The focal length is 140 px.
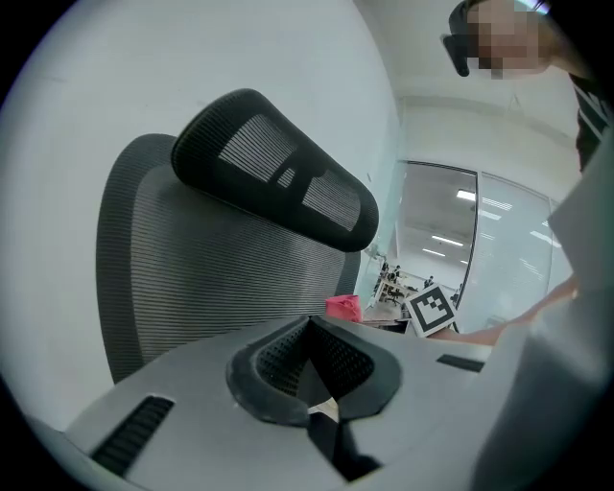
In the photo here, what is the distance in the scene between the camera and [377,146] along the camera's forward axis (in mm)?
780

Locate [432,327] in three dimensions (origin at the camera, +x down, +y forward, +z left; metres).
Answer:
(0.117, 0.148, -0.175)

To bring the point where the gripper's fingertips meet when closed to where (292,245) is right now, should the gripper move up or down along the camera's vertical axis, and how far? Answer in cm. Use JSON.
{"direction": "up", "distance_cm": 5.0}

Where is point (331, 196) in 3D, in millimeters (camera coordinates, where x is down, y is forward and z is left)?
(-91, 264, -46)

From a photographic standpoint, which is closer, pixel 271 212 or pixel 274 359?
pixel 274 359

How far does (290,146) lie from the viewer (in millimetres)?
200

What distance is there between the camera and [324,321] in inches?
3.80

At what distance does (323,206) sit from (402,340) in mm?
234

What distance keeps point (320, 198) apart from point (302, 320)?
0.691ft

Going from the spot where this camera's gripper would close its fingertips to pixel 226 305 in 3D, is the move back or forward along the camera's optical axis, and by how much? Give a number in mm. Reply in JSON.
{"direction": "forward", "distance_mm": 74}

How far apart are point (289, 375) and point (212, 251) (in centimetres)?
17.2

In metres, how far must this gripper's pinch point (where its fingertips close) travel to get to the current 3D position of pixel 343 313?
0.170

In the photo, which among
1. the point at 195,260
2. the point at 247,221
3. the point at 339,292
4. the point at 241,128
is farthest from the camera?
the point at 339,292

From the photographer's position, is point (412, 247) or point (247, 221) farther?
point (412, 247)

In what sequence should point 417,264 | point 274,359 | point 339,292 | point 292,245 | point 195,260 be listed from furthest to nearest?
point 417,264 > point 339,292 > point 292,245 > point 195,260 > point 274,359

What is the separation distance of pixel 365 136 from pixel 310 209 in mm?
697

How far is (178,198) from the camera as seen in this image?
14.4cm

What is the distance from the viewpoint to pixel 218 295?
17.8cm

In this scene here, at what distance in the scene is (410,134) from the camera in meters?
1.418

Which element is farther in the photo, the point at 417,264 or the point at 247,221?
the point at 417,264

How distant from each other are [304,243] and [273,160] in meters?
0.155

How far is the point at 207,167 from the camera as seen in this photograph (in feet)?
0.429

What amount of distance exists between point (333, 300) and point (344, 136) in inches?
23.54

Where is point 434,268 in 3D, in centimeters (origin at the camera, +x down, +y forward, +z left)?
(103.9, 489.8, -532.6)

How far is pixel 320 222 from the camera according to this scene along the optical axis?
0.881 ft

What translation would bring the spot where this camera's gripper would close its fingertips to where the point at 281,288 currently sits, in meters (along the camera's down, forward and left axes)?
(0.024, 0.136, 0.053)

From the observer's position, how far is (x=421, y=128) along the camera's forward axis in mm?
1347
